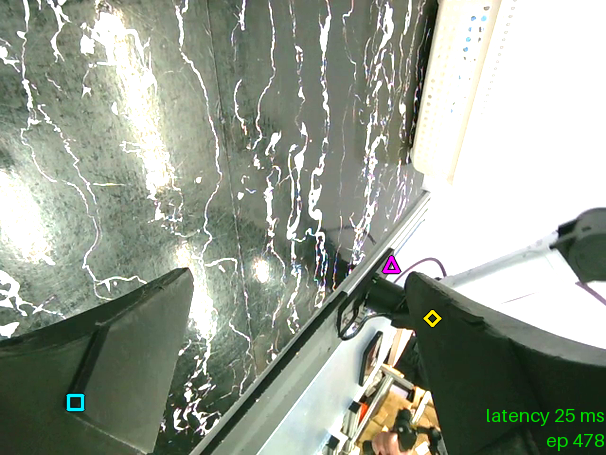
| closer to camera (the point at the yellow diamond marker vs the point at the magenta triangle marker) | the point at the yellow diamond marker |
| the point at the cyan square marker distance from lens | 7.0 cm |
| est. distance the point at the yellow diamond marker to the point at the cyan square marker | 9.2 cm |
